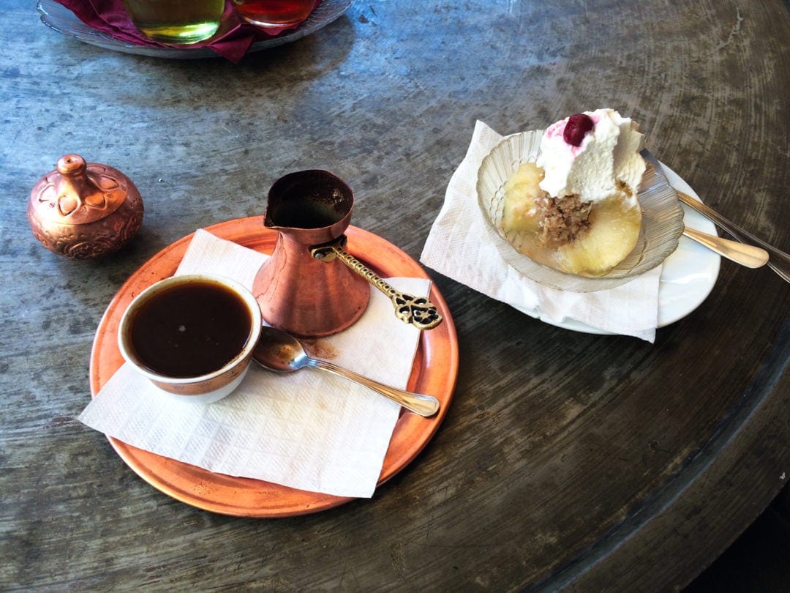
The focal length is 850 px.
breadth of the glass dessert bowl near (546, 256) (centimeters) ... 13.4
the stuffed apple dessert near (579, 195) grip opening (centimeters) ... 8.6
camera range to the stuffed apple dessert near (579, 195) (centimeters) ... 55.0
the stuffed apple dessert near (579, 195)–the white paper napkin near (276, 405) distance (centimeters) ... 23.6
the silver dessert spoon near (297, 359) end-to-end length (centimeters) ... 11.0
depth reading for the glass dessert bowl near (546, 256) (centimeters) ... 55.4
